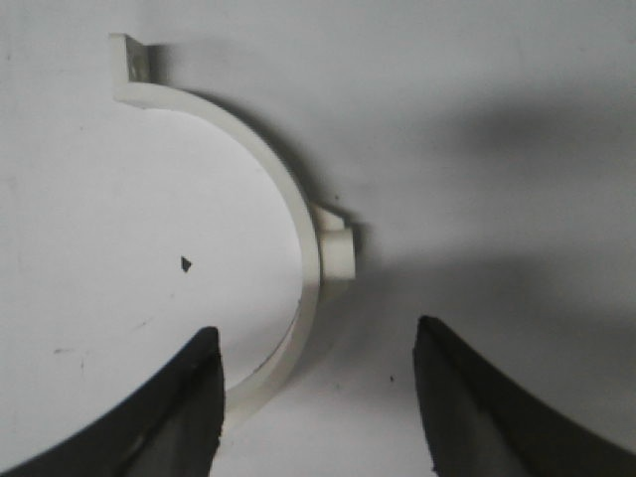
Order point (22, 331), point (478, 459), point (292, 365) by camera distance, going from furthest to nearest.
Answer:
point (22, 331) > point (292, 365) > point (478, 459)

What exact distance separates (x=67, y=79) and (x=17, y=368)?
0.113m

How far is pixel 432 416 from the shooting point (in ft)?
0.333

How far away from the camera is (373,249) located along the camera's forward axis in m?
0.187

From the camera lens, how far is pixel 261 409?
0.635 ft

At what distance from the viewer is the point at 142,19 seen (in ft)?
0.591

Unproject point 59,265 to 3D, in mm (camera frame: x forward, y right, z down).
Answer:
(189, -98, 15)

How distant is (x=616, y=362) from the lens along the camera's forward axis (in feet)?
0.623

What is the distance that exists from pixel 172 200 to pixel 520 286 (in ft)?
0.448

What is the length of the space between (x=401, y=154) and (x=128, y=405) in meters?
0.133

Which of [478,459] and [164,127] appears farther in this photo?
[164,127]

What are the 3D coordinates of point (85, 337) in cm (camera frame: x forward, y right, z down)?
(19.1, -8.9, 4.3)

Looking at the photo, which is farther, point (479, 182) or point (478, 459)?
point (479, 182)

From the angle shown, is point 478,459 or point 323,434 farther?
point 323,434

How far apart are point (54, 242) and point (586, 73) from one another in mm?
209

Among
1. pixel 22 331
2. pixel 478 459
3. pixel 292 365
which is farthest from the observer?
pixel 22 331

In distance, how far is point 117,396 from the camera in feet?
0.635

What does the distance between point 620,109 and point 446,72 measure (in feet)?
0.214

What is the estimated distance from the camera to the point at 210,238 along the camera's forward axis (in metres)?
0.188

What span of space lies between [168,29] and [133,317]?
0.358ft

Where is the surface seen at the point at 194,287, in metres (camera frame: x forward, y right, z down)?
(0.189, -0.047, 0.023)

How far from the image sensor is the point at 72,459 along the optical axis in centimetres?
6.5

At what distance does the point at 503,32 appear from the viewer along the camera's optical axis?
0.589ft
